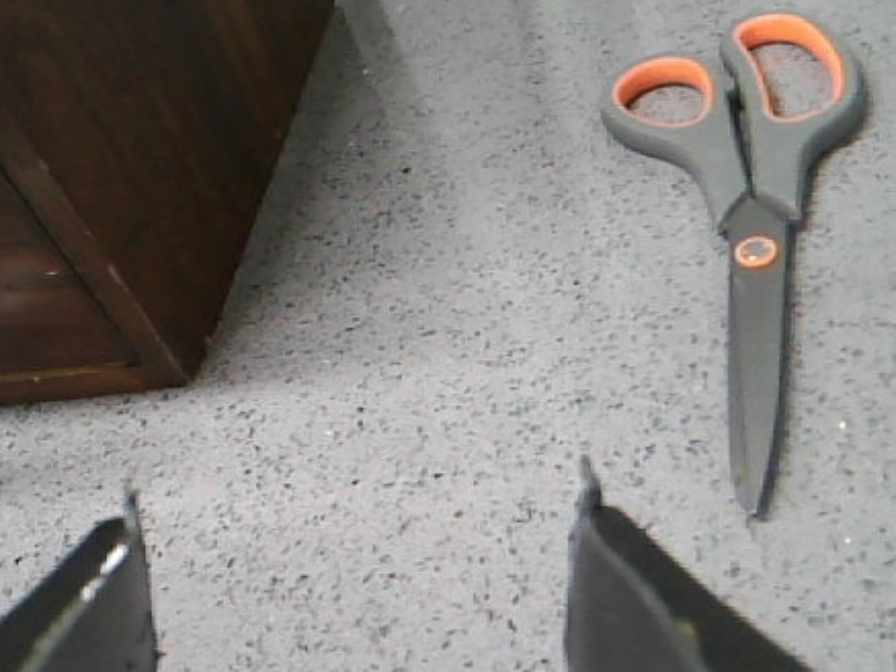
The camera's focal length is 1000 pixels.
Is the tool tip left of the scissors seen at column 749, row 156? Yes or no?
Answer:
Yes.
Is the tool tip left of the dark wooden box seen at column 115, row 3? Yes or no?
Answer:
No.
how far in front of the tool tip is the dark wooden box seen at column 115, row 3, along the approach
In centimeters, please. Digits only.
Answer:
21.9
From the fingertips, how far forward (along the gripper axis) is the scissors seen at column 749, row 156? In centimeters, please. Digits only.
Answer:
20.4
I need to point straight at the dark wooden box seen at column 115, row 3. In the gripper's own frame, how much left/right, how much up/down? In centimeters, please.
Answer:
left 6.9 and up 5.1
